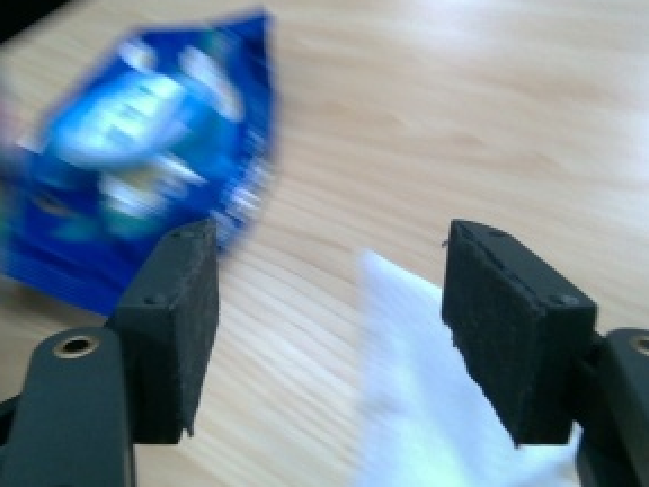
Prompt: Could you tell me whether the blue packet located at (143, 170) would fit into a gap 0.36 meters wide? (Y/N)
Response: Y

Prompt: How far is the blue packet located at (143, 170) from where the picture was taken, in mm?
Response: 251 millimeters or so.

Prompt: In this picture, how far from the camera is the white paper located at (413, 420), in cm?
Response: Somewhere near 18.1 centimeters.

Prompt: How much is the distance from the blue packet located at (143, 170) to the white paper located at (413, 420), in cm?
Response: It's about 17.2 centimeters.

